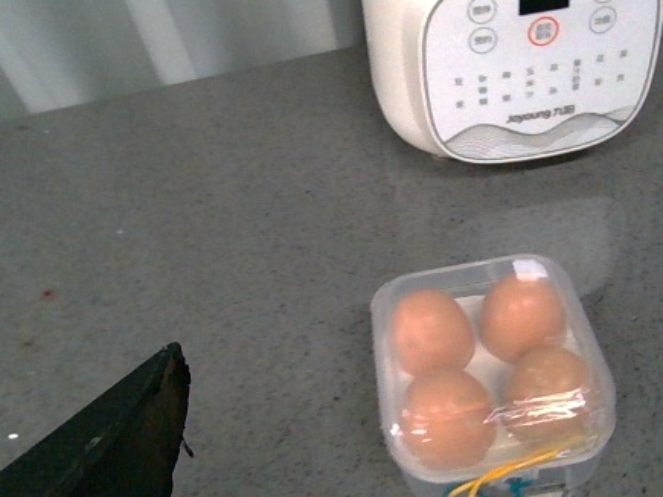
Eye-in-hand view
Lateral offset, tool tip to the white appliance located at (515, 11)?
a. right by 76 millimetres
b. left by 76 millimetres
a. right by 76 millimetres

Determine whether the gripper is lined up with the egg located at (448, 413) to a tolerance of 50 millimetres.
a. Yes
b. No
b. No

Is the box located at (490, 391) sitting left or right of the fingertips?
a. left
b. right
b. right

How much should the hand move up or down, in its own frame, to line up with the box located at (490, 391)?
a. up by 125 millimetres
b. down by 125 millimetres
b. down by 125 millimetres

Up or down from the gripper's aim in the wrist cam: how far to the white appliance located at (515, 11)? I need it in mm.
up by 5 millimetres

